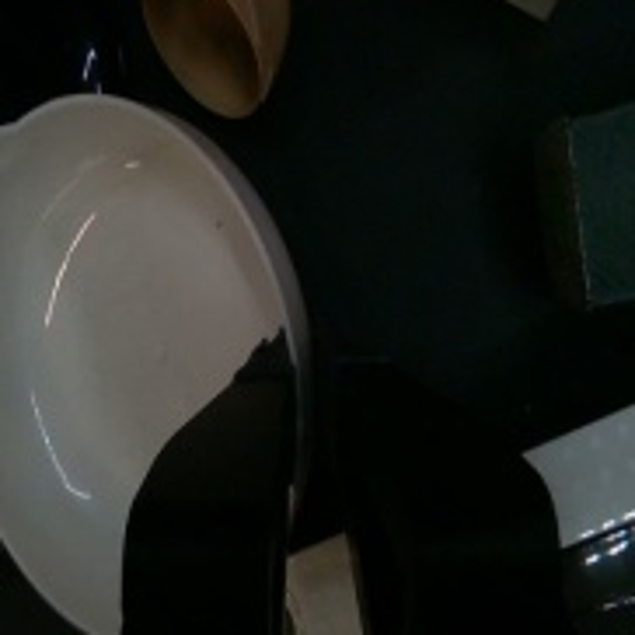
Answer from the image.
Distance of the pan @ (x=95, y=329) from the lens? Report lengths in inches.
6.1 in
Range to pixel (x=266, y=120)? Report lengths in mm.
173 mm
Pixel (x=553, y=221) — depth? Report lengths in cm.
15.1 cm
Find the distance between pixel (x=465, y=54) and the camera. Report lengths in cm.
16.4 cm
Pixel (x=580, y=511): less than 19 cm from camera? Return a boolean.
true
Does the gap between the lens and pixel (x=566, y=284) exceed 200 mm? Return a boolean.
false
